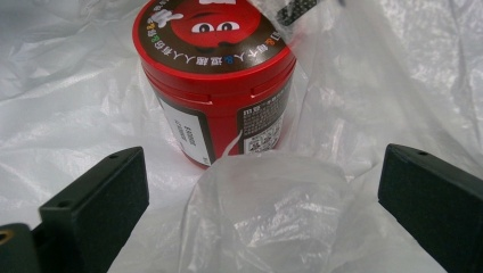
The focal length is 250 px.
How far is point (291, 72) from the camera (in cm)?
9.9
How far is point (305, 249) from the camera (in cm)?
10.0
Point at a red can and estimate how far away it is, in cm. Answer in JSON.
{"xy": [219, 58], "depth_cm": 8.3}
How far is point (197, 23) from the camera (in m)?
0.091
